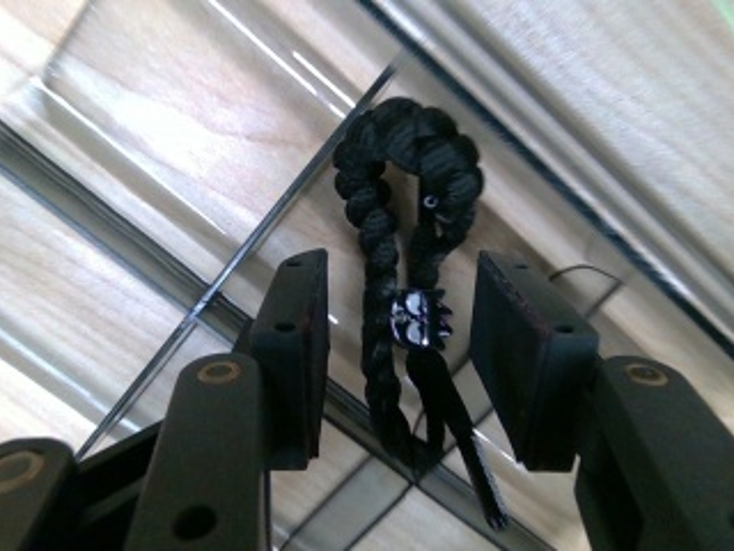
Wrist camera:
nearer the camera? pixel (645, 366) or pixel (1, 389) Pixel (645, 366)
Check whether the distance from the camera to pixel (81, 414) is below 9.4 cm. No
depth of pixel (271, 56)
(in centimeters) 10.9 cm
Distance of pixel (636, 301) from the lens (centimeters)? 12.5 cm
Estimate the camera's range to pixel (677, 361). (in centimeters) 12.9 cm
Pixel (322, 295) is how far from the camera (centimeters)? 9.1 cm
